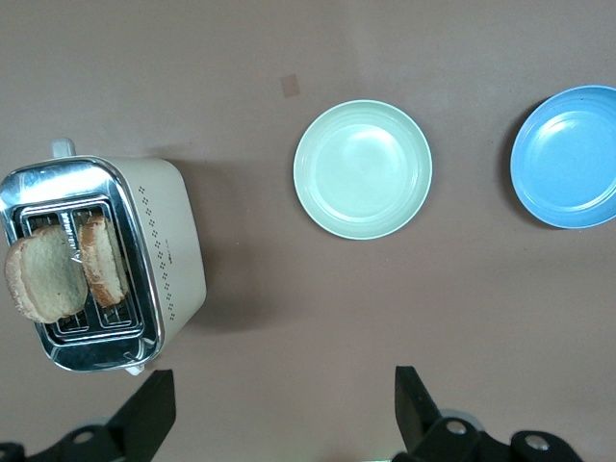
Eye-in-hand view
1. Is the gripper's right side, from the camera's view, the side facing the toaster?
no
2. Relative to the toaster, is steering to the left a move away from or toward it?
toward
